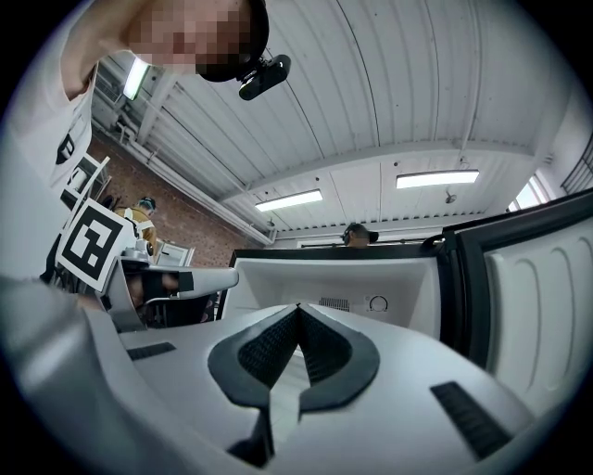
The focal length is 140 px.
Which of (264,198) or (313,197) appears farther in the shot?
(264,198)

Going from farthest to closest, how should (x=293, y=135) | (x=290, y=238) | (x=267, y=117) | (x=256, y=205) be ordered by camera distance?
(x=290, y=238)
(x=256, y=205)
(x=293, y=135)
(x=267, y=117)

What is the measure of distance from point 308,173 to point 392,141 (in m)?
1.164

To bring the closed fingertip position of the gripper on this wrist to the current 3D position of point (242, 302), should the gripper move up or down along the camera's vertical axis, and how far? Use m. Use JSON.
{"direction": "down", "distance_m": 0.107}

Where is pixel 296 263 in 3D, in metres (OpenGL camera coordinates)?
(-0.003, -0.051, -0.243)

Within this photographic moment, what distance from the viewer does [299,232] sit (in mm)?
3867

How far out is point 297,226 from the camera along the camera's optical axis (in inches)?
148.23

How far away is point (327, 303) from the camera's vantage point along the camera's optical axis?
13.88 inches

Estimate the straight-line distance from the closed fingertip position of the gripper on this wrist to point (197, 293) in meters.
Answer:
0.092

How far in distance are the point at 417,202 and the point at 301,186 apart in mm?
2224

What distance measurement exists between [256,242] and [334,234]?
2.221 m

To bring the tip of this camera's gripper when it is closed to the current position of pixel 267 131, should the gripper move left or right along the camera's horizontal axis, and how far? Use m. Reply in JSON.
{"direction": "left", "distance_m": 0.372}

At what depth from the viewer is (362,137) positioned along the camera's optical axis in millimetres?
1401

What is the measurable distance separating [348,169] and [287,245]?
107.23 inches

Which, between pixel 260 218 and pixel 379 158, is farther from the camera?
pixel 260 218

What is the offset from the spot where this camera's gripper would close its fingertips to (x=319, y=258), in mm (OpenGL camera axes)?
(42, 15, -120)

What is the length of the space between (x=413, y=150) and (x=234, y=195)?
2844 millimetres

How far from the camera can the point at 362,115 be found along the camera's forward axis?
1166mm

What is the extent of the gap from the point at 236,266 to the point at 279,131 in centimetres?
180.3

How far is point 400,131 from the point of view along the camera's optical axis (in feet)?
3.888

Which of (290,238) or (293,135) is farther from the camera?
(290,238)

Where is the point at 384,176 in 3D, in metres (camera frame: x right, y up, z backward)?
(1.323, 0.884, -1.837)

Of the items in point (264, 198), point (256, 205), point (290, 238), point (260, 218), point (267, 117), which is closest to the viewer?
point (267, 117)

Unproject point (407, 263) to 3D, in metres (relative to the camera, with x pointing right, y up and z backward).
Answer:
(0.156, -0.040, -0.169)

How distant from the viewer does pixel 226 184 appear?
8.176ft

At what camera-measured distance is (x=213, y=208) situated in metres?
2.573

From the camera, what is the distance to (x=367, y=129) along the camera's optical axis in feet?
4.248
